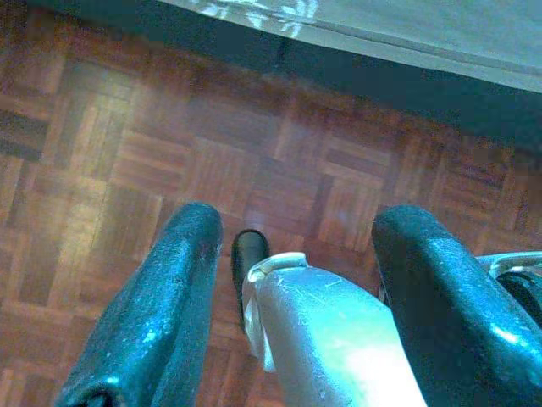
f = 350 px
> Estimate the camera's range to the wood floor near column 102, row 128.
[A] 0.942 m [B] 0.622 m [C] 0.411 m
B
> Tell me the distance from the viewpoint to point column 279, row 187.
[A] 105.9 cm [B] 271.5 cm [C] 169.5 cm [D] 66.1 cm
D
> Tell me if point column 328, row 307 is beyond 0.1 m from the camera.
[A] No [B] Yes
B
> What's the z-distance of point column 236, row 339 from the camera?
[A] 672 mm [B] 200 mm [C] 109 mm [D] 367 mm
A
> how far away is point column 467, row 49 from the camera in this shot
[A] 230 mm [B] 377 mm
B
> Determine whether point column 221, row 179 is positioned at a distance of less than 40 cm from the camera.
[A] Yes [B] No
B
